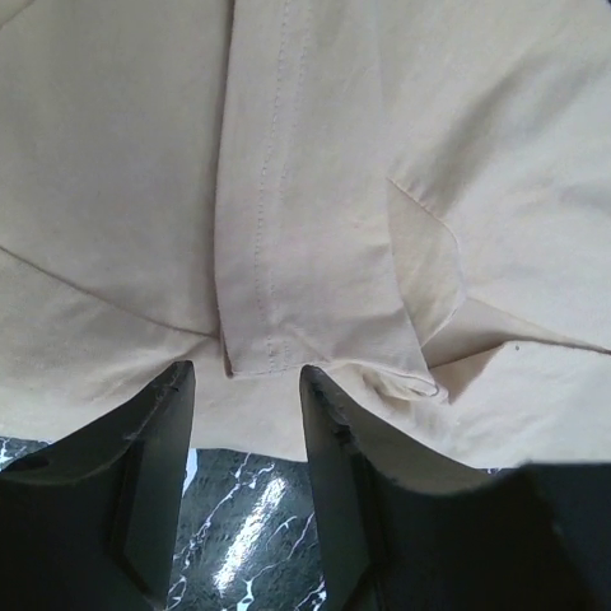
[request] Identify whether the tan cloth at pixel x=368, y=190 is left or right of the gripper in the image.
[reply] right
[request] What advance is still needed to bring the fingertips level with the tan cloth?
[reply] 7.3 centimetres
